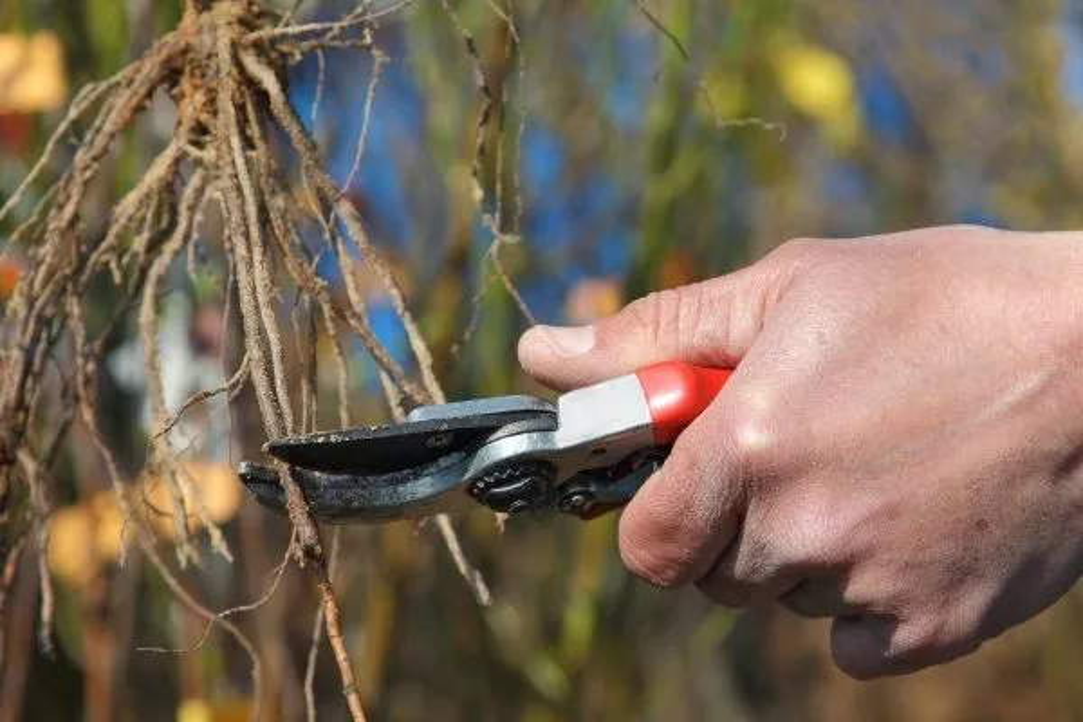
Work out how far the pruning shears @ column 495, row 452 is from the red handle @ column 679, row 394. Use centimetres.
about 4.9 centimetres

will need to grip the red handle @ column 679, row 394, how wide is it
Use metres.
about 0.023 metres

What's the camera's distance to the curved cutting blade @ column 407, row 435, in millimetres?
about 573 millimetres

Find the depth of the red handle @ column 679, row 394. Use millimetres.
about 597 millimetres

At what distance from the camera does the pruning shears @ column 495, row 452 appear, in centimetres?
about 58.7 centimetres

